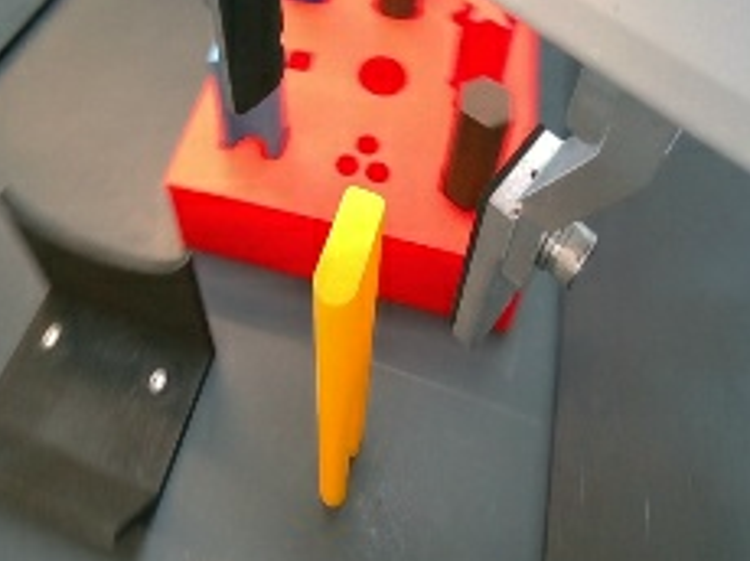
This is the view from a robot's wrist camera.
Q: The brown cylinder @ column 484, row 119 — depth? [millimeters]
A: roughly 276 millimeters
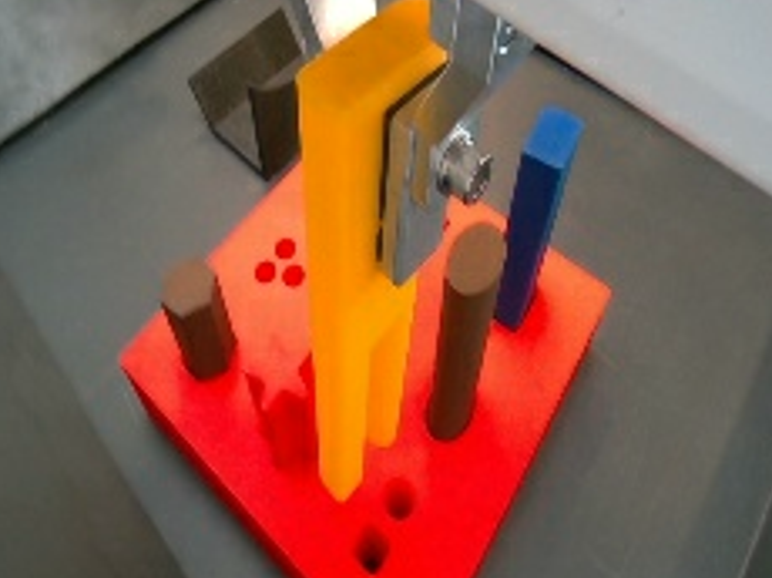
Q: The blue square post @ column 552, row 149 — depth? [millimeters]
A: roughly 256 millimeters
